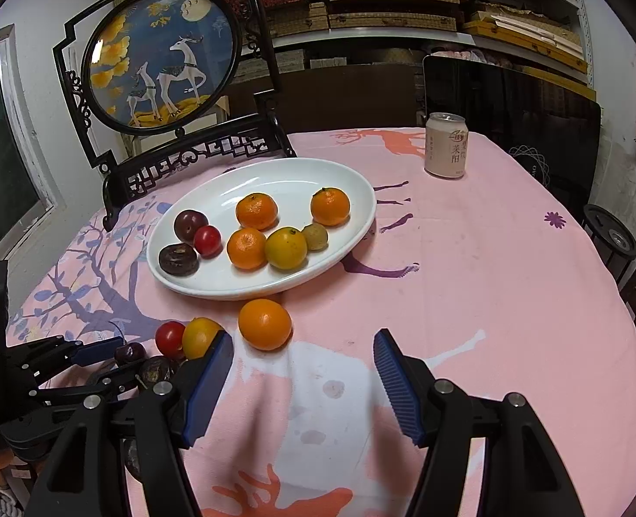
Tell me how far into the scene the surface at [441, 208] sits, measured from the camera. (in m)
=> 0.292 m
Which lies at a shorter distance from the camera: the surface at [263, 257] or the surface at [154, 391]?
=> The surface at [154, 391]
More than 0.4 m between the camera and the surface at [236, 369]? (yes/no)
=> No
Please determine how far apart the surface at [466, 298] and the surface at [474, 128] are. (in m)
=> 1.047 m
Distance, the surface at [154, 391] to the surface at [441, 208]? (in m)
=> 0.317 m
